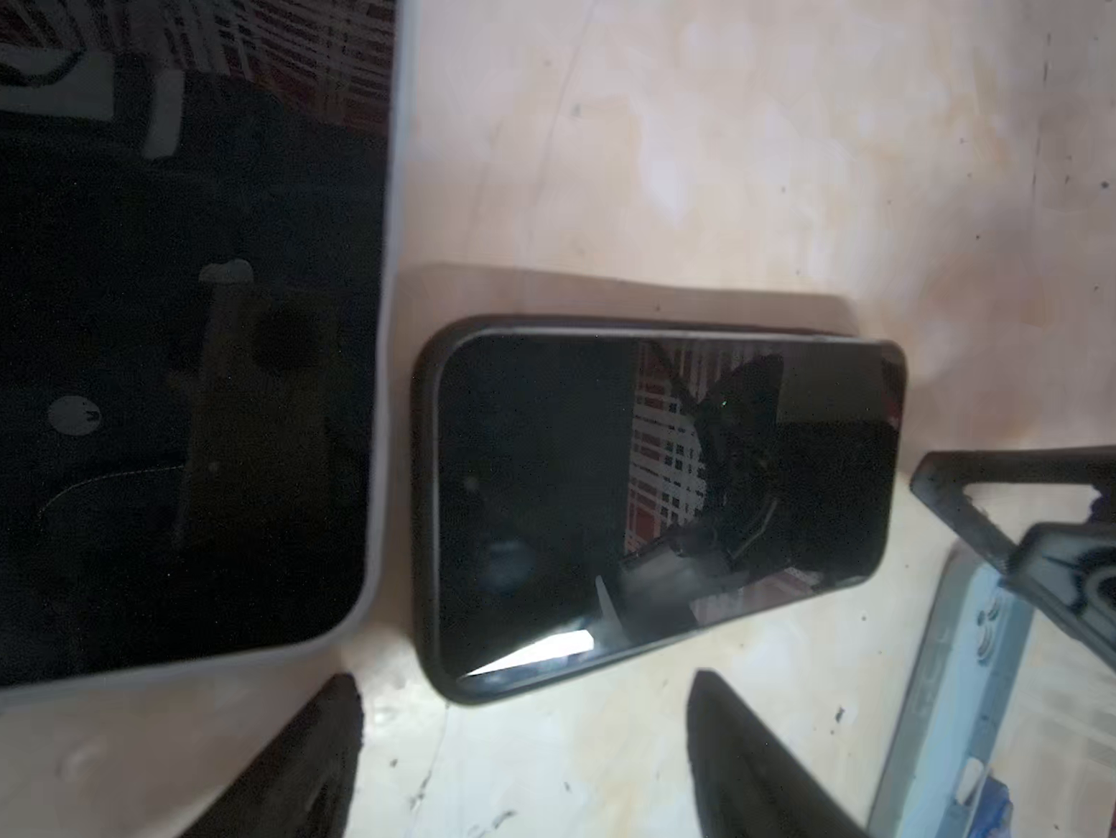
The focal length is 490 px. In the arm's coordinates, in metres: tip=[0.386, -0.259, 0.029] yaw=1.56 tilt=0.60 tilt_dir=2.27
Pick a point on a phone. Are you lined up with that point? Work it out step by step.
Phone: pixel (654, 477)
Going straight down, the gripper lands at: (500, 683)
Error right in the image ~ 0.039 m
Error up in the image ~ 0.038 m
Image right, in the arm's axes = (cos(yaw), sin(yaw)) = (cos(1.56), sin(1.56)) = (0.011, 1.000)
Image up, in the arm's axes = (-sin(yaw), cos(yaw)) = (-1.000, 0.011)
Move = error right * image right + error up * image up = 0.039 * (0.011, 1.000) + 0.038 * (-1.000, 0.011) = (-0.038, 0.039) m
Target = tip + move = (0.386, -0.259) + (-0.038, 0.039) = (0.348, -0.220) m
Length of the move = sqrt((-0.038)**2 + 0.039**2) = 0.054 m
Lined up (within 0.02 m)? 0.054 >= 0.02, so no
